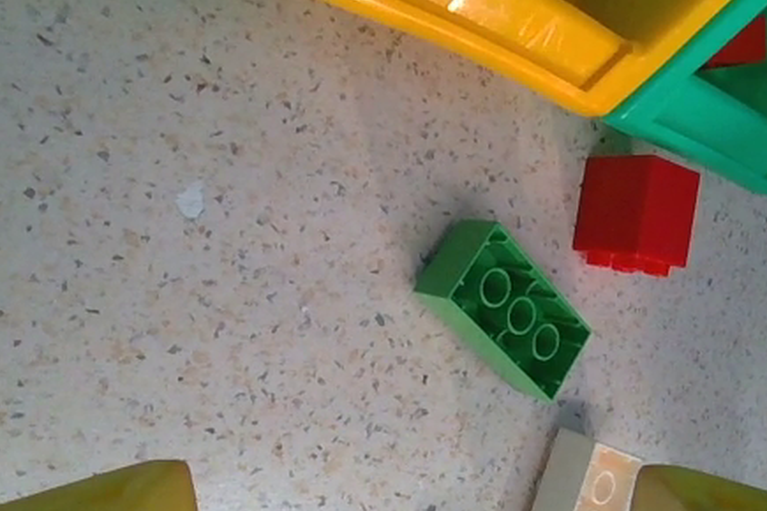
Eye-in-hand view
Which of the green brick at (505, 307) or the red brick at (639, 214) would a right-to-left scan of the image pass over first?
the red brick

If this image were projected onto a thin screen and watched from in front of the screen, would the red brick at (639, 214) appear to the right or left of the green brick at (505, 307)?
right

